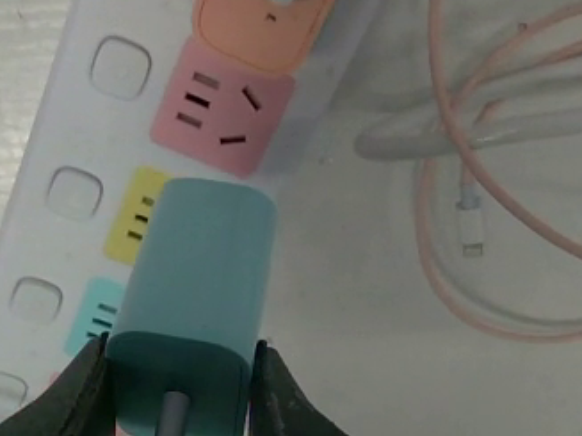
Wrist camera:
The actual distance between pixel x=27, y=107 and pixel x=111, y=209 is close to 1.9 inches.
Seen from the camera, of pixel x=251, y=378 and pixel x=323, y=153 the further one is pixel x=323, y=153.
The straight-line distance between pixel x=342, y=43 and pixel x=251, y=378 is 4.4 inches.
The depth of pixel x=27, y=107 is 9.0 inches.
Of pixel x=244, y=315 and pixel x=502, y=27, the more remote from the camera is pixel x=502, y=27.
